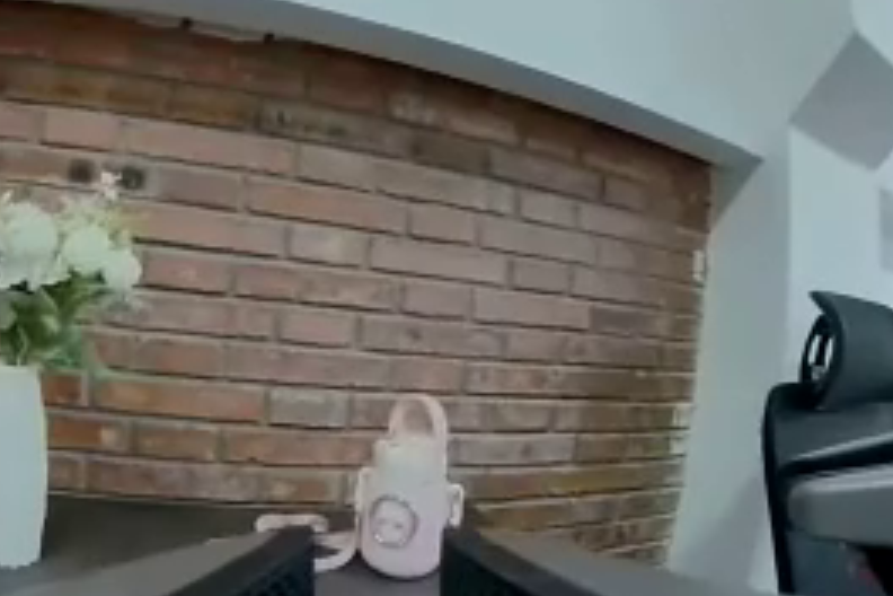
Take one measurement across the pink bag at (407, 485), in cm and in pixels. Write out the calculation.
Physical size: about 11.4 cm
Edges: (356, 485), (458, 485)
Size in pixels = 458 - 356 = 102 px
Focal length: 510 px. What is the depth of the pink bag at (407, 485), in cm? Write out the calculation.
Distance from the camera = focal length * physical size / size in pixels = 510 * 11.4 / 102 = 57.0 cm
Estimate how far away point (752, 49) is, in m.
0.811
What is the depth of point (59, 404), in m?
0.618
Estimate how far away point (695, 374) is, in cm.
94.4
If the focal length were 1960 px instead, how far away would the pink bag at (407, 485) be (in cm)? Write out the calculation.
Distance from the camera = focal length * physical size / size in pixels = 1960 * 11.4 / 102 = 219.1 cm
